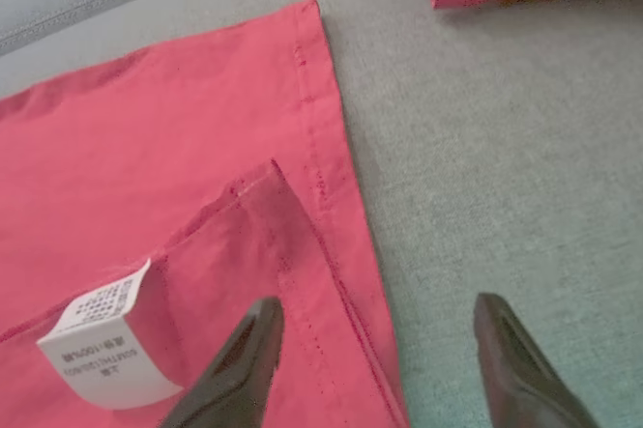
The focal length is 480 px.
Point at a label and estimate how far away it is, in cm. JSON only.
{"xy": [104, 351], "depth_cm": 13.0}
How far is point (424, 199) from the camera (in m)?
0.170
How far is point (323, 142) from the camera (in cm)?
18.8
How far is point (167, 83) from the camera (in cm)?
23.5
